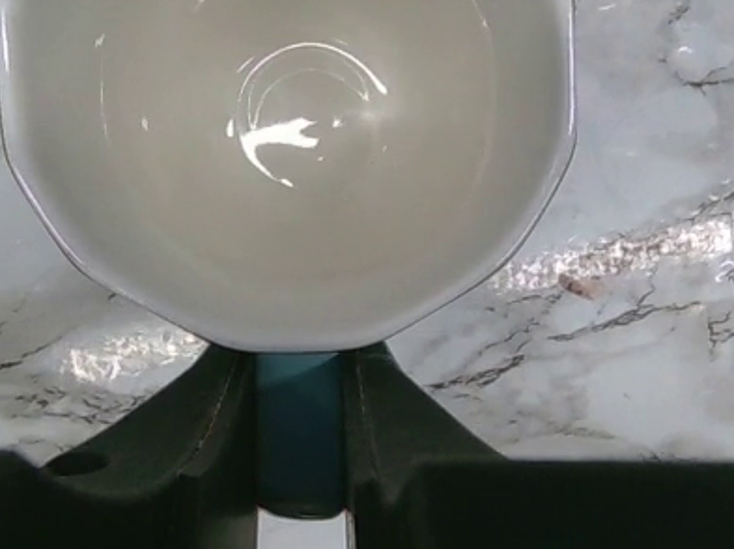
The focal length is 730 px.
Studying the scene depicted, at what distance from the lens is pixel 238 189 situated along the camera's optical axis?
121 mm

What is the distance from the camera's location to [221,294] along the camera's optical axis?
108 millimetres

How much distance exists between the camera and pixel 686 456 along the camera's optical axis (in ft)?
0.802

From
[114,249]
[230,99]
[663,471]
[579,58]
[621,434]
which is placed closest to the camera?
[663,471]

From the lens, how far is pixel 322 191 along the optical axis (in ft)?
0.408

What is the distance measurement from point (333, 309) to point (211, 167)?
0.033m

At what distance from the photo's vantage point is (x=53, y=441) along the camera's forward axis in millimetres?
225

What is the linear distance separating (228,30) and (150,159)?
0.026 metres

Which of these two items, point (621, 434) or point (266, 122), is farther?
point (621, 434)

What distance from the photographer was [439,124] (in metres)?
0.121

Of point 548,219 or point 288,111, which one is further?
point 548,219

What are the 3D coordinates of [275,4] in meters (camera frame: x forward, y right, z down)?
(0.121, -0.016, -0.046)

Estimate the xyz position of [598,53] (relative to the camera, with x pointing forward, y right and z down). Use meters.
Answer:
(0.214, 0.068, -0.065)

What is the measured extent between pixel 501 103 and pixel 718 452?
0.593 ft

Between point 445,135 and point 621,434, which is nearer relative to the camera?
point 445,135

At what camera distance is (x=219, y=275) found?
0.363 ft

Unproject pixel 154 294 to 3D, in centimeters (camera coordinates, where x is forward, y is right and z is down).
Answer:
(10.0, -2.9, 0.3)

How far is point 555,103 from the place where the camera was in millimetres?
109

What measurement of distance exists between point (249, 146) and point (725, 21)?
16.4 centimetres

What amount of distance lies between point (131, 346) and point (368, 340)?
137 millimetres

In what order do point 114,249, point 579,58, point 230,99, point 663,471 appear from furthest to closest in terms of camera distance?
point 579,58
point 230,99
point 114,249
point 663,471

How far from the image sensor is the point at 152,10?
111 millimetres

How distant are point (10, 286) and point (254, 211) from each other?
129 mm
